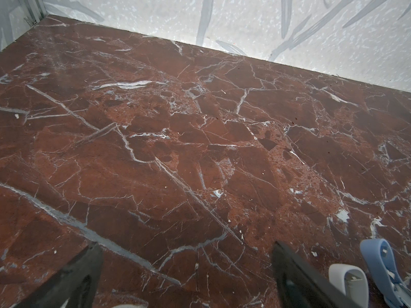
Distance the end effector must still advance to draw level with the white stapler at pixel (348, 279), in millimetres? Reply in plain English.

The approach-axis offset between the TCP and the white stapler at pixel (348, 279) is 29 mm.

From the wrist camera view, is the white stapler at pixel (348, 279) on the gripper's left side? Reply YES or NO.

NO

